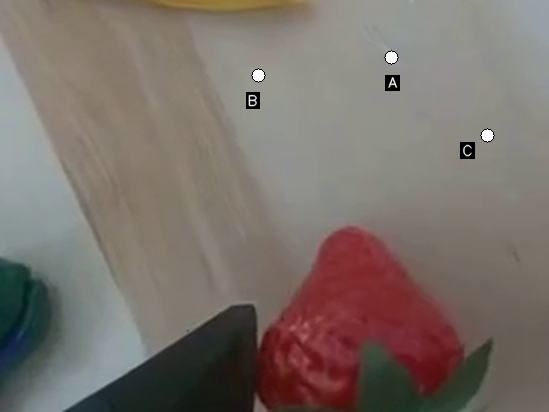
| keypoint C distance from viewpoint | 11.0 centimeters. |
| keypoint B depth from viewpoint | 12.5 centimeters. |
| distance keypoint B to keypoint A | 2.6 centimeters. |
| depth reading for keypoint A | 11.5 centimeters. |
